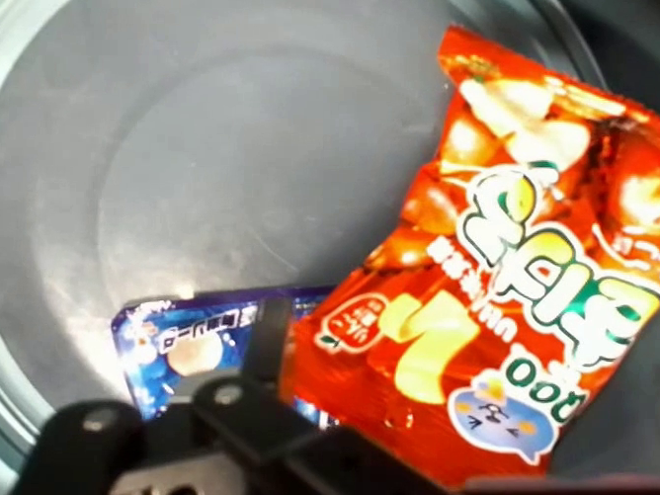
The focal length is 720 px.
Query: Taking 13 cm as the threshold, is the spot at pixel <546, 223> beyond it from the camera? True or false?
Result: True.
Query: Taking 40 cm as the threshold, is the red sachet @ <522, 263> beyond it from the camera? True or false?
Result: False.
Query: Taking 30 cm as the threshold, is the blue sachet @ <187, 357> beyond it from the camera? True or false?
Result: False.
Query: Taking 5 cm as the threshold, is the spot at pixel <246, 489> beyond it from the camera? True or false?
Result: True.
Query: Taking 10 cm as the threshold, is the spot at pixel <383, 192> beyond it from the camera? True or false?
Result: True.
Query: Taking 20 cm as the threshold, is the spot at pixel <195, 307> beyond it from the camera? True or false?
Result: True.
